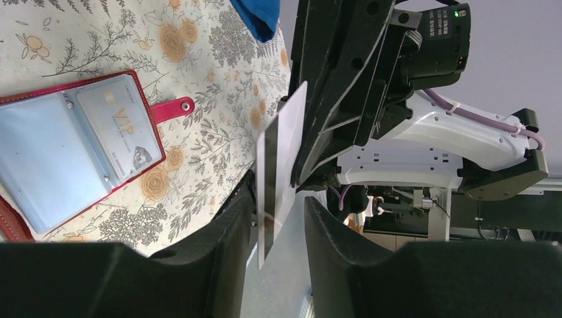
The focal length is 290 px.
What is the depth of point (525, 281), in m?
0.031
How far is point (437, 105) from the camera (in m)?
0.346
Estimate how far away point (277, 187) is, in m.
0.134
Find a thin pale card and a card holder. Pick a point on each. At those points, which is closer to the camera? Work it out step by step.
Thin pale card: pixel (114, 108), depth ≈ 26.8 cm
Card holder: pixel (81, 144), depth ≈ 24.1 cm
Comparison: 24.1 < 26.8
Closer: card holder
